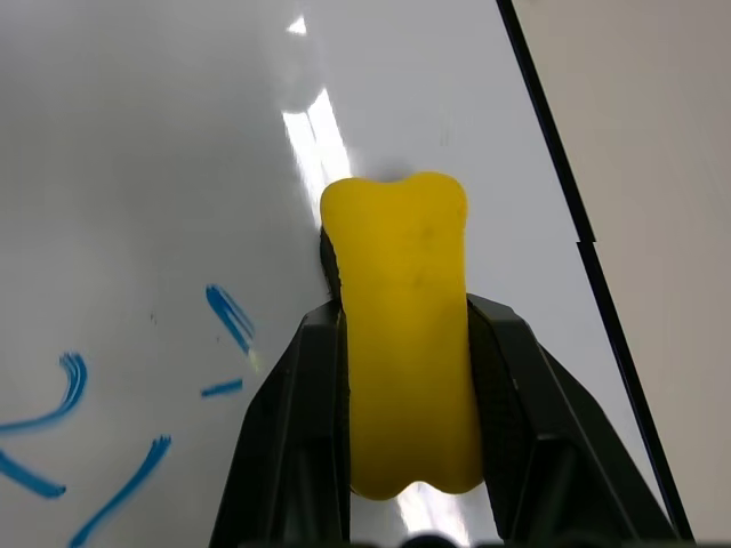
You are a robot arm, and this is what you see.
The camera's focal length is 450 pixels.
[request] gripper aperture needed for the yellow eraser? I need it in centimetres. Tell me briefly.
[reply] The yellow eraser: about 2.3 centimetres.
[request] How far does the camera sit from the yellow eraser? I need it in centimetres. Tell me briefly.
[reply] That's 8.9 centimetres.
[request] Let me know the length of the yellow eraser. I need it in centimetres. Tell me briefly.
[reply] About 5.8 centimetres, I think.
